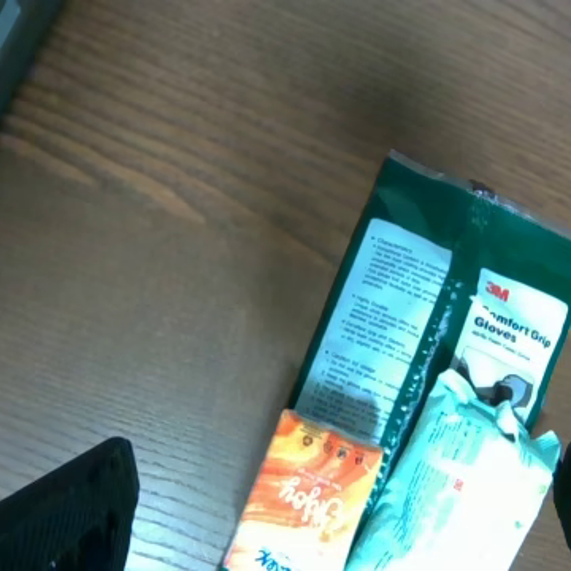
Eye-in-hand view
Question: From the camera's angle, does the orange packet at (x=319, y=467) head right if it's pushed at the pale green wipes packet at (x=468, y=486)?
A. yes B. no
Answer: A

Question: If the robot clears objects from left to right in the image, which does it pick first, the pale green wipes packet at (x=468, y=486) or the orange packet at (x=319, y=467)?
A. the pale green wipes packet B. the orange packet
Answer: B

